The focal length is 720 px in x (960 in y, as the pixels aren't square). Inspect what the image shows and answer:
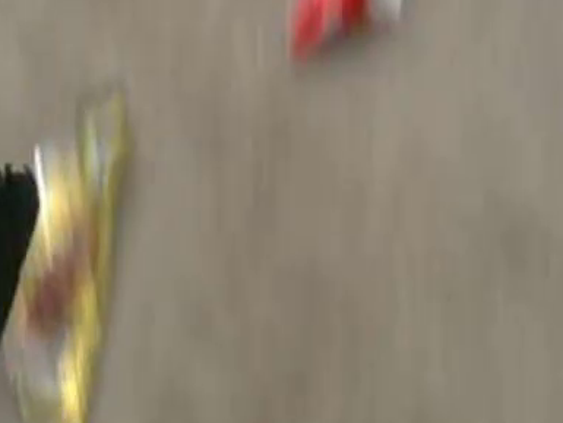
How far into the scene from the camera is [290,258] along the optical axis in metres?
0.489

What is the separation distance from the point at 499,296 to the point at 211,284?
0.191 meters

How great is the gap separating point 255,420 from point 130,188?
0.179m

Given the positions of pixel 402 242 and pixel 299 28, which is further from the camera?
pixel 299 28

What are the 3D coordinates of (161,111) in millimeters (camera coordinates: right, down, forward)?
(-97, -61, 571)

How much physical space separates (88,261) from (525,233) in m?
0.299

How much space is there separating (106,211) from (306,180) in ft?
0.483

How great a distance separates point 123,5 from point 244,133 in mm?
176

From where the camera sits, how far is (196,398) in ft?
1.483

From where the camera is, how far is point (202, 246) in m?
0.504

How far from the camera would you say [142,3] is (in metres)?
0.635

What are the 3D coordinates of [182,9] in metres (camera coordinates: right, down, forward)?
(-0.088, -0.134, 0.623)

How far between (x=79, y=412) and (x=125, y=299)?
66 mm

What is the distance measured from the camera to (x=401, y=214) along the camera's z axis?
19.38 inches

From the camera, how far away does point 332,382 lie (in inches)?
17.45

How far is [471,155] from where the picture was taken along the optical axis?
1.662 feet

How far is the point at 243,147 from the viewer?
54.0 centimetres

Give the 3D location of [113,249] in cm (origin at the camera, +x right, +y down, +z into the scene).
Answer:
(-12.3, 2.0, 51.4)

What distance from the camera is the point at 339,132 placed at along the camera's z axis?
21.02 inches

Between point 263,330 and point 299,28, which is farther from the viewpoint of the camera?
point 299,28
